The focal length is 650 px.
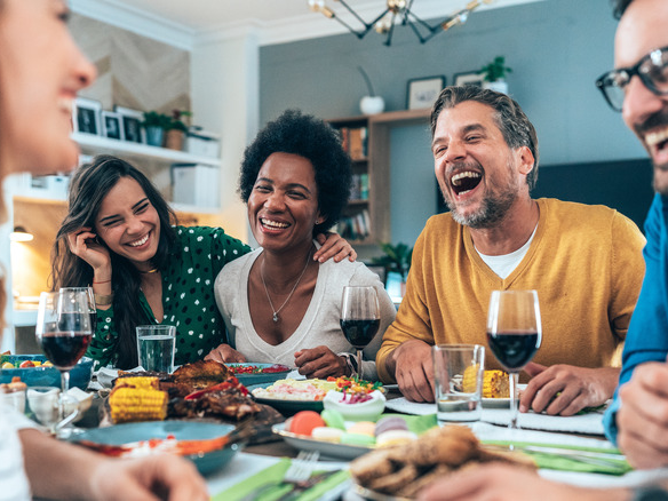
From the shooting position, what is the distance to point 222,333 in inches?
94.4

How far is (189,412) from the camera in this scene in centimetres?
114

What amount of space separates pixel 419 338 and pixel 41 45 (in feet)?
4.90

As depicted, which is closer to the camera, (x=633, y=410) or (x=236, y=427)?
(x=633, y=410)

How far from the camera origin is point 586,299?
186 centimetres

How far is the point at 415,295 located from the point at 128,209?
1.04m

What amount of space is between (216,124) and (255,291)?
185 inches

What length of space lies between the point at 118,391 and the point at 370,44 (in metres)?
5.52

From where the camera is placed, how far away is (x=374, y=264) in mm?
5627

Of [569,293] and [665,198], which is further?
[569,293]

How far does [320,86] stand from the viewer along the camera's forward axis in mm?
6413

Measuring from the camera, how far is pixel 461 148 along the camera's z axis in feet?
6.66

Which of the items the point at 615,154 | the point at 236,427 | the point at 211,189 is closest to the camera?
the point at 236,427

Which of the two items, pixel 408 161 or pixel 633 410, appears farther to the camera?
pixel 408 161

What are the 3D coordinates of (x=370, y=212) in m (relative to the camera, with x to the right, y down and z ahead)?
(0.32, -0.35, 5.90)

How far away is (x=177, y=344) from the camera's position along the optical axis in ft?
7.38

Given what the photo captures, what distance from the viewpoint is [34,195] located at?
193 inches

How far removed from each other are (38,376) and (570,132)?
4.96 metres

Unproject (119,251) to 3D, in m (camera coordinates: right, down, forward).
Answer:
(-0.76, 0.00, 2.30)

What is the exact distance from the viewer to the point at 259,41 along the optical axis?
6695 millimetres

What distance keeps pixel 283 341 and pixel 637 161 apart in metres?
3.90

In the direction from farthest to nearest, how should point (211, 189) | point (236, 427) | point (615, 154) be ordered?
point (211, 189) → point (615, 154) → point (236, 427)

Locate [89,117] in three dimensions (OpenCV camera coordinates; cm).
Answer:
(-209, -114, 554)
